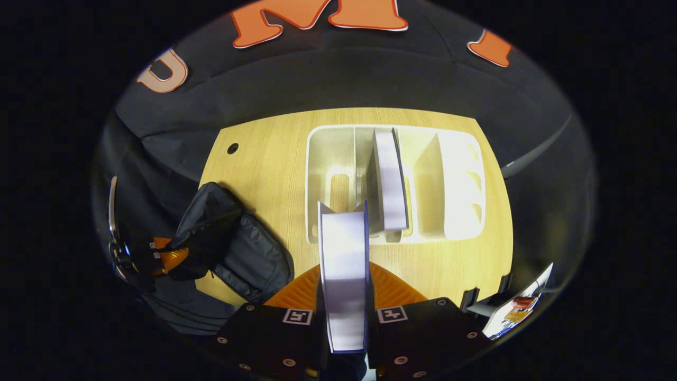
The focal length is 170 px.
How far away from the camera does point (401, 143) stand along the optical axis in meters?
0.325

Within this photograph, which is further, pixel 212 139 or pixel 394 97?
pixel 212 139

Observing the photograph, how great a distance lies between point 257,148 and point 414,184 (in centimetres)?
52.6

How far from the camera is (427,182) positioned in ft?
1.137

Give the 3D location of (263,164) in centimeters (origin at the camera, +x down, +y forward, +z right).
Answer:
(-11.4, 51.1, -25.0)

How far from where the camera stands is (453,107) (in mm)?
417

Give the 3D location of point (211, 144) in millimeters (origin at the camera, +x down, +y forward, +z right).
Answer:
(-297, 654, -658)

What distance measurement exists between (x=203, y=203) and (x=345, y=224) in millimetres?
500

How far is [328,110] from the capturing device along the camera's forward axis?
53.8cm

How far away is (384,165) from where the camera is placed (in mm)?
228

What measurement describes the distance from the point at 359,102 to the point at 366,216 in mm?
514

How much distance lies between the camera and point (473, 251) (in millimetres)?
345

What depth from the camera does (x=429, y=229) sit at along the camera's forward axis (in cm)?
33.4

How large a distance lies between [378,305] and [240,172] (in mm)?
593

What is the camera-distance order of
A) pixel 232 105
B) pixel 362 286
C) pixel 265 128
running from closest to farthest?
pixel 362 286
pixel 232 105
pixel 265 128

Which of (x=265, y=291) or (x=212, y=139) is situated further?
(x=212, y=139)

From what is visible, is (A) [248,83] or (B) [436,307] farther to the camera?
(A) [248,83]

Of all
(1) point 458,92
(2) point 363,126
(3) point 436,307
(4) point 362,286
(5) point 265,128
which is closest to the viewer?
(3) point 436,307

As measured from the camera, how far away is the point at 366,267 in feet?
0.372

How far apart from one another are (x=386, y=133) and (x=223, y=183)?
22.04 inches

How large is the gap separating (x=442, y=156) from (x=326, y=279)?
0.306 m

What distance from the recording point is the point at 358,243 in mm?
118

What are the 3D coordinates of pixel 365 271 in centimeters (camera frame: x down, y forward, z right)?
(6.4, 11.2, 1.9)
